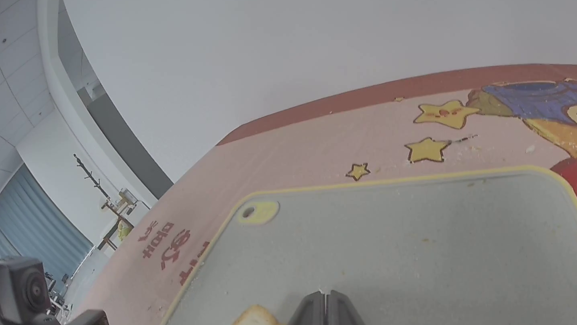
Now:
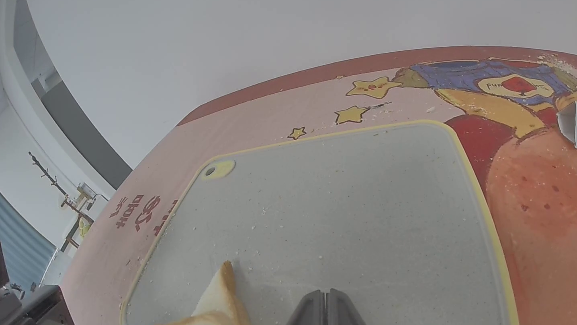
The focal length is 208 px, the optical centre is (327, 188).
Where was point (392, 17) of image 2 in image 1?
[454, 30]
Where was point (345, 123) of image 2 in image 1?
[421, 162]
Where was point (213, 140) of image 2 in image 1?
[253, 169]
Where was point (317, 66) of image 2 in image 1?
[369, 86]
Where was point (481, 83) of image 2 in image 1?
[570, 112]
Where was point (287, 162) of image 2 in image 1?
[350, 216]
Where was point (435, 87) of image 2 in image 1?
[522, 116]
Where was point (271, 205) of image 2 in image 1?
[331, 283]
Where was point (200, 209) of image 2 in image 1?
[234, 265]
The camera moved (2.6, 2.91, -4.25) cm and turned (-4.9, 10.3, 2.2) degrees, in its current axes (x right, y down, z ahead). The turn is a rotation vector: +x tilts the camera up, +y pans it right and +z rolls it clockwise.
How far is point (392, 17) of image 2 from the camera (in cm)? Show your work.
Same point in image 1: (454, 30)
Lens distortion: too large to triangulate
Depth: about 28.4 cm
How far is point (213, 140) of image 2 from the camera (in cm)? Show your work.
Same point in image 1: (253, 169)
Lens distortion: too large to triangulate
Depth: about 28.4 cm
